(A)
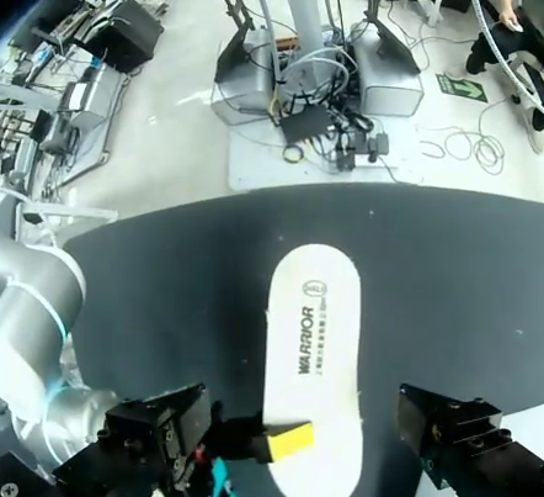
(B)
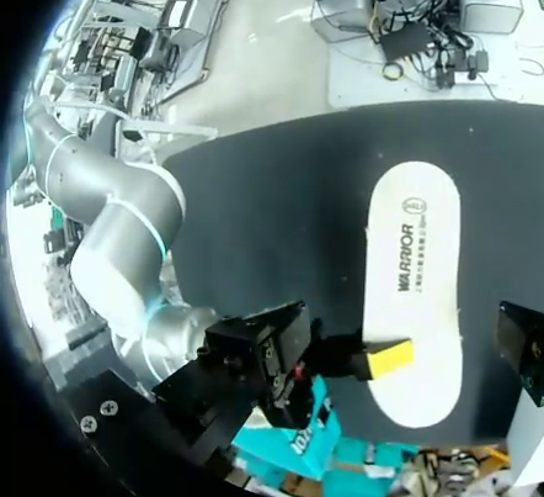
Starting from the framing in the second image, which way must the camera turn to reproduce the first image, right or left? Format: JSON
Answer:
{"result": "right"}
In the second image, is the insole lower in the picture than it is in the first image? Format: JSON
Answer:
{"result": "no"}
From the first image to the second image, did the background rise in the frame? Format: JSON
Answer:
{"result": "yes"}
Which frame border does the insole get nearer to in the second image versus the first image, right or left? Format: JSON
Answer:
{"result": "right"}
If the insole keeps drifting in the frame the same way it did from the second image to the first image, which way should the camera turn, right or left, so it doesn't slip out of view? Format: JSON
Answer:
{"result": "left"}
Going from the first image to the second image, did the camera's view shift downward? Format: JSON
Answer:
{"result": "yes"}
